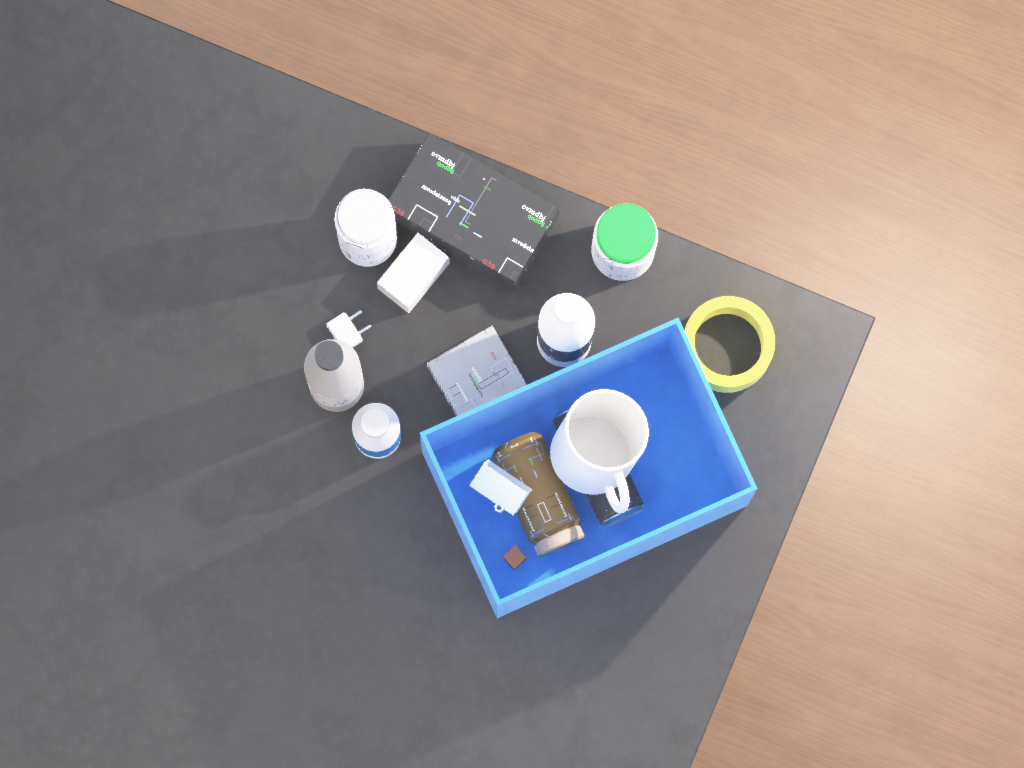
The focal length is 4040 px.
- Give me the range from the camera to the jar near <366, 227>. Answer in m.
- 4.32 m.
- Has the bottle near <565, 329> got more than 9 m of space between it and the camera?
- Nope.
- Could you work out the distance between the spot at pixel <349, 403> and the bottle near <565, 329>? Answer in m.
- 0.28 m.
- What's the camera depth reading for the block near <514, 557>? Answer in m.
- 4.39 m.
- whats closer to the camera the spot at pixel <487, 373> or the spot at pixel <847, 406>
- The spot at pixel <487, 373>.
